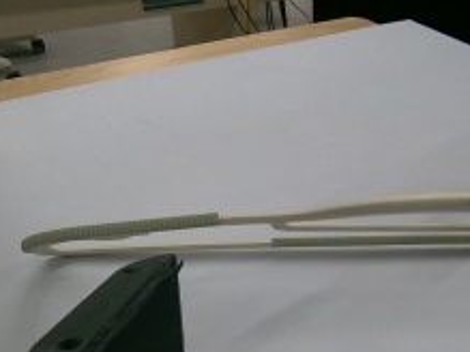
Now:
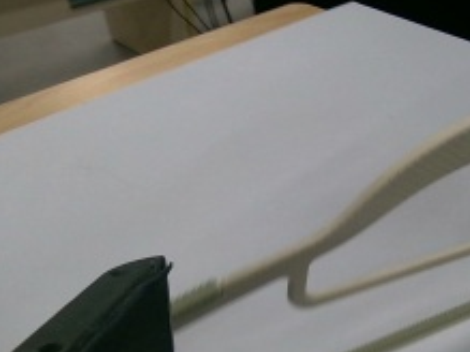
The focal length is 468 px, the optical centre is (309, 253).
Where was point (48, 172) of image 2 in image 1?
[107, 122]
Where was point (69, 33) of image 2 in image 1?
[136, 35]
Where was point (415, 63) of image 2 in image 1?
[454, 75]
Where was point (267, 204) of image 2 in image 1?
[298, 171]
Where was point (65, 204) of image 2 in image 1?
[118, 148]
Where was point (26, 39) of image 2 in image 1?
[96, 36]
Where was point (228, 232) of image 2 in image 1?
[259, 189]
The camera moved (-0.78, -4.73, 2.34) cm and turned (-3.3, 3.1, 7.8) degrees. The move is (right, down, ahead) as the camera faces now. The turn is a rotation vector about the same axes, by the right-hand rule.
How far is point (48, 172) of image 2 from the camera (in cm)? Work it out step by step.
In image 1: (107, 122)
Lens distortion: small
With the camera's turn undone = (107, 122) rotated by (3.3, -3.1, -7.8) degrees = (54, 120)
Disparity in y = 120 - 172 = -52 px
Pixels from centre = 120 - 253 = -133 px
Depth = (focal length * move down - pixels from centre * move ahead) / disparity = (468 * (-4.73) - (-133) * 2.34) / (-52) = (-2213.64 - (-311.22)) / (-52) = -1902.42 / (-52) = 36.6 cm
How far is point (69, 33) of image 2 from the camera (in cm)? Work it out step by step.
In image 1: (136, 35)
Lens distortion: small
With the camera's turn undone = (136, 35) rotated by (3.3, -3.1, -7.8) degrees = (70, 25)
Disparity in y = 25 - 33 = -8 px, too small to triangulate
Depth by eye ≈ 200.3 cm
